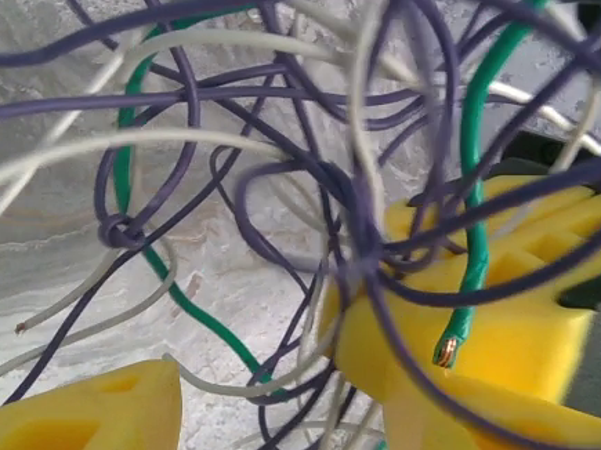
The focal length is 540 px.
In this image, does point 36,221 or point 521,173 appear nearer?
point 521,173

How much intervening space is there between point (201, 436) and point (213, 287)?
0.061m

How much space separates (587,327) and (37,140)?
169 mm

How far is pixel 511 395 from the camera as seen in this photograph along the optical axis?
78 mm

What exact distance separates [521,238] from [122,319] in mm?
143

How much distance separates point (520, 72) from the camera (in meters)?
0.630

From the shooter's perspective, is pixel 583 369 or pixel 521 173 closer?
pixel 583 369

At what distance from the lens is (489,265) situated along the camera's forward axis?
10.1 cm

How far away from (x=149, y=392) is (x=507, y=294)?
5.4 centimetres

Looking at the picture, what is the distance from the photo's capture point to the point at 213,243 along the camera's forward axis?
0.248 metres

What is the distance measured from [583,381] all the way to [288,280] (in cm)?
20.8

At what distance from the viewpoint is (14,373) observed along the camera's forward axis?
0.522ft

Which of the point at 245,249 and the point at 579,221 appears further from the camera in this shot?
the point at 245,249

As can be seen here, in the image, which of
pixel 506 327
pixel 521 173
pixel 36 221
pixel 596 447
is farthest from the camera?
pixel 36 221

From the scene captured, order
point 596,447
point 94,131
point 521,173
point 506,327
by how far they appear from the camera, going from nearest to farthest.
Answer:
point 596,447 < point 506,327 < point 521,173 < point 94,131

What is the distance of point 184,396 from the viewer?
21.4 centimetres

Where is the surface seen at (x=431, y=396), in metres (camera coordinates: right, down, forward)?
(0.018, 0.023, 0.076)

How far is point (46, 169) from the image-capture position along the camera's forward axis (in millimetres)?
181

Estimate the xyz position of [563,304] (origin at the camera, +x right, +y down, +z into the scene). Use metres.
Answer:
(0.042, 0.012, 0.089)

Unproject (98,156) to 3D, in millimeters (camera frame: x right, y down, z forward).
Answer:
(-77, -26, 202)

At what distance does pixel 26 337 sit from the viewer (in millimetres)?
164

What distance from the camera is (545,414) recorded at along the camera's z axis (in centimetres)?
7.4
